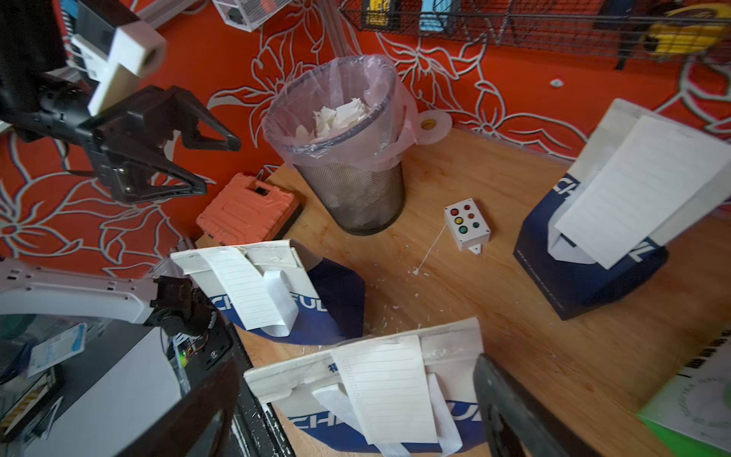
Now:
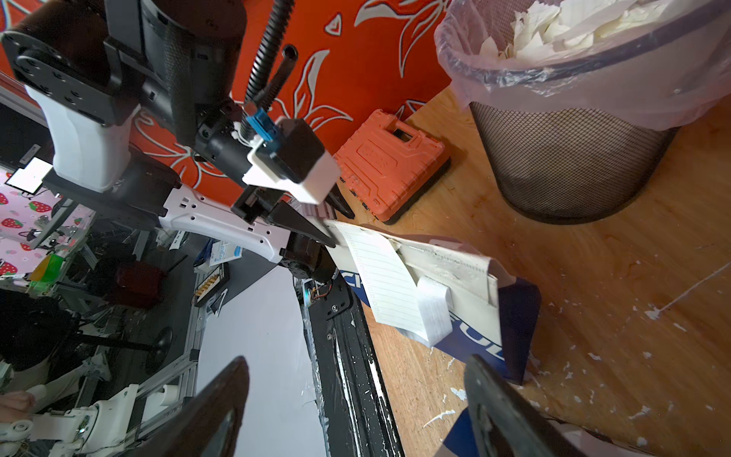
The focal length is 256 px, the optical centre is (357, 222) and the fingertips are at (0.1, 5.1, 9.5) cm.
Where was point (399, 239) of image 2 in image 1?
[246, 246]
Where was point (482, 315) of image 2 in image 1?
[302, 280]
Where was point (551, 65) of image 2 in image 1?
[314, 143]
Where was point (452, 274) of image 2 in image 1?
[278, 258]
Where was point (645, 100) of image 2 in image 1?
[362, 158]
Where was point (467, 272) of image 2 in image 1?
[283, 251]
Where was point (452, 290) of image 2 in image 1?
[283, 270]
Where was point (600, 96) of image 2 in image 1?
[341, 157]
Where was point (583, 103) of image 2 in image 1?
[335, 160]
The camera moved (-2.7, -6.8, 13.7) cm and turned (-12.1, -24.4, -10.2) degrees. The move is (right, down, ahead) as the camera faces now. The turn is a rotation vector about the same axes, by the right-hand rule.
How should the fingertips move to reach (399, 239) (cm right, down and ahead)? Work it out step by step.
In image 1: (246, 246)
Lens distortion: small
With the camera's turn undone = (246, 246) rotated by (12.1, 24.4, 10.2) degrees = (363, 182)
Parallax in y = 182 - 239 = -57 px
Pixels from centre = 182 - 222 = -40 px
Depth = (focal length * move down - pixels from centre * move ahead) / parallax = (256 * (-6.8) - (-40) * 13.7) / (-57) = (-1740.8 - (-548)) / (-57) = -1192.8 / (-57) = 20.9 cm
Right of the camera = (x - centre x) * depth / focal length = (399 - 357) * 20.9 / 256 = 3.4 cm
Down from the camera = (y - centre y) * depth / focal length = (239 - 222) * 20.9 / 256 = 1.4 cm
From the fingertips = (right, down, depth) - fingertips = (3.4, 1.4, 20.9) - (0.1, 5.1, 9.5) = (3.3, -3.7, 11.4) cm
Between the fingers? no
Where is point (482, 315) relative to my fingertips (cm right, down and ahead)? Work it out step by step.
In image 1: (302, 280)
Lens distortion: small
With the camera's turn undone = (302, 280) rotated by (12.1, 24.4, 10.2) degrees = (408, 224)
Parallax in y = 224 - 315 = -91 px
Pixels from centre = 224 - 222 = 2 px
Depth = (focal length * move down - pixels from centre * move ahead) / parallax = (256 * (-6.8) - 2 * 13.7) / (-91) = (-1740.8 - 27.4) / (-91) = -1768.2 / (-91) = 19.4 cm
Right of the camera: about 9.5 cm
Down from the camera: about 6.6 cm
From the fingertips = (right, down, depth) - fingertips = (9.5, 6.6, 19.4) - (0.1, 5.1, 9.5) = (9.4, 1.5, 9.9) cm
Between the fingers? no
